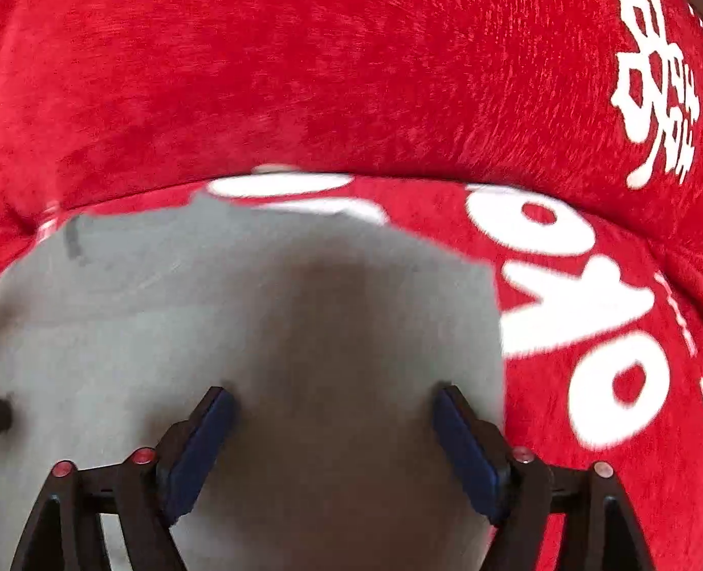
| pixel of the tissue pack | not in this picture |
